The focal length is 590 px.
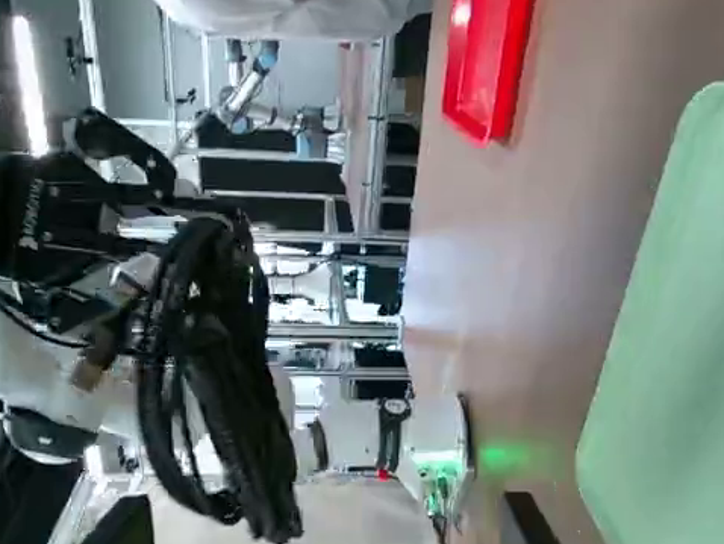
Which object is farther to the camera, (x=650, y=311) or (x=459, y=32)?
(x=459, y=32)

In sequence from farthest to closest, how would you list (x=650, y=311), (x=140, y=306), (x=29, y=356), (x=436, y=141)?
(x=436, y=141) → (x=29, y=356) → (x=650, y=311) → (x=140, y=306)

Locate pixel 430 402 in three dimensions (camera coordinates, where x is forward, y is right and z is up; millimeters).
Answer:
(1012, 120, -227)

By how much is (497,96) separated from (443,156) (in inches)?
16.14

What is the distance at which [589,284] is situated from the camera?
0.584 metres

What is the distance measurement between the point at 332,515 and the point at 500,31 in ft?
4.849

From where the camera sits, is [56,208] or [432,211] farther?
[432,211]

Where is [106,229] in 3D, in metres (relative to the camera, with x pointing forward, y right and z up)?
(0.286, -0.124, 0.021)

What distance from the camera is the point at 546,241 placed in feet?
2.277

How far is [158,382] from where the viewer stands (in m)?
0.255

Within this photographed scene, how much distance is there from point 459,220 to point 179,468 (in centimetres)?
89.0

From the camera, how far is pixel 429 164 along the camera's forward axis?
1.372m

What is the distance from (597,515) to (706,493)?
158 millimetres

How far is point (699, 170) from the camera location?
1.371ft

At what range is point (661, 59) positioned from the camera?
479mm

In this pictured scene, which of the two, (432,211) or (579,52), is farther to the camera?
(432,211)

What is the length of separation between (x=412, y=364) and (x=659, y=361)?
106.8 centimetres

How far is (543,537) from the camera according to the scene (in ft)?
0.373

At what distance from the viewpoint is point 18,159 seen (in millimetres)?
282

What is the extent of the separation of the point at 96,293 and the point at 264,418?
0.332 feet

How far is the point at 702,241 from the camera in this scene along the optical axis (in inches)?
16.17

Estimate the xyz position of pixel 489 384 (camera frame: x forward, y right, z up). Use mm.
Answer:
(877, 192, -169)

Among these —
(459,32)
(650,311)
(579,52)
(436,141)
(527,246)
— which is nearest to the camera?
(650,311)
